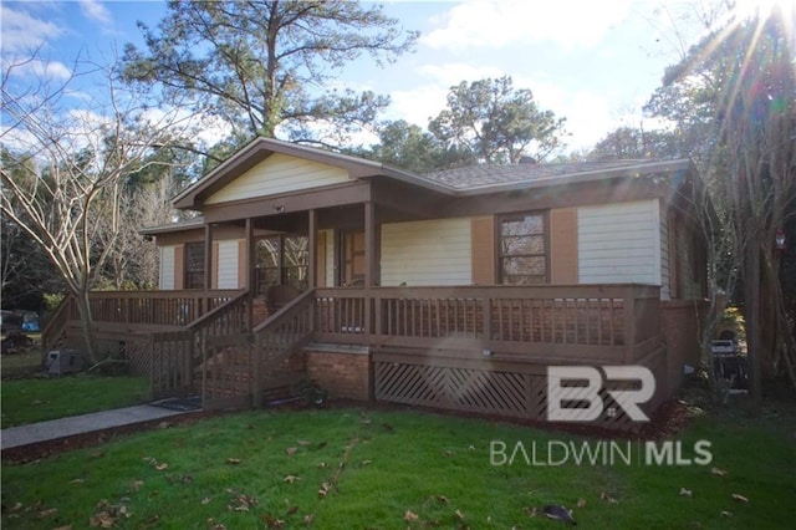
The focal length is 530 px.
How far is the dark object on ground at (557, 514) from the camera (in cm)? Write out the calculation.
Endpoints: (542, 512), (576, 522)
True span ≈ 28.1 cm
Span in pixels = √((576 - 542)² + (522 - 512)²) = 35 px
Depth = focal length × true span / span in pixels = 530 × 28.1 / 35 = 425.5 cm
